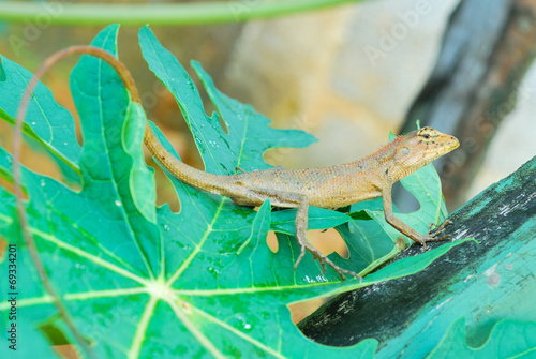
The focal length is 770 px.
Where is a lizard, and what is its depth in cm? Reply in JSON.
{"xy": [293, 180], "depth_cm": 18.1}
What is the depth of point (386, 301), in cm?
13.0
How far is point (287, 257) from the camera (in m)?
0.14
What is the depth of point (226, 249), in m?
0.13
